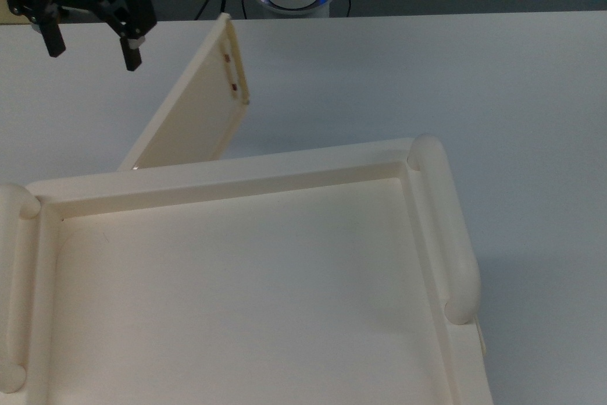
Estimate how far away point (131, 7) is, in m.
0.505
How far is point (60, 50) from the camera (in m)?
0.575
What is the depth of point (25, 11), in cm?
54.2
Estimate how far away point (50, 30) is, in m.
0.556
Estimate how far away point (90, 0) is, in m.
0.505
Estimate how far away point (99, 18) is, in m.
0.516
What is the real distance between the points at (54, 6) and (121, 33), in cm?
8.8
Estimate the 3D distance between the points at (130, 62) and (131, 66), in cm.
0.4
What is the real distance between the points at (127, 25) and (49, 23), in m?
0.095
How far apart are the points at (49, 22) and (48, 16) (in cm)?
0.6
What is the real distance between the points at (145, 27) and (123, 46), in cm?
3.6
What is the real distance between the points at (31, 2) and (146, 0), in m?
0.133
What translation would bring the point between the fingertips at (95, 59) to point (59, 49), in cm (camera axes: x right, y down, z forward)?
-4.1, -1.1, 0.2
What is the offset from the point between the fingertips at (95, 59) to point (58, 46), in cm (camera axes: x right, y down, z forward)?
-4.1, -1.4, -0.1
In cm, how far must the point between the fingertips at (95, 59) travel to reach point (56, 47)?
4.4
